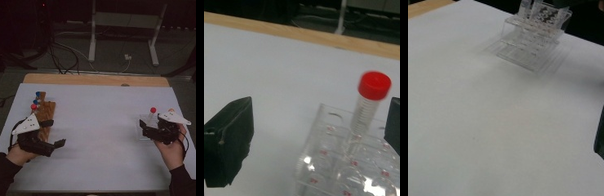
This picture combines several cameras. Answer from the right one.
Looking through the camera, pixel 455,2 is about 24.4 in away.
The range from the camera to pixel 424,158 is 9.3 in.
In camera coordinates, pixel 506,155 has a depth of 10.6 in.
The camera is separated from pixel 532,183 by 9.8 in.
